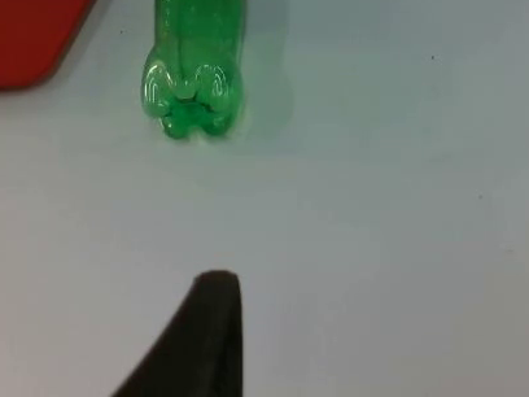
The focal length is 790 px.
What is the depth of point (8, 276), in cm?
44.3
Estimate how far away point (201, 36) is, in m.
0.481
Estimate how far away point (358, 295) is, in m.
0.421
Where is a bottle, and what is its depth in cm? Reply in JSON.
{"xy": [191, 88], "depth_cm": 46.0}
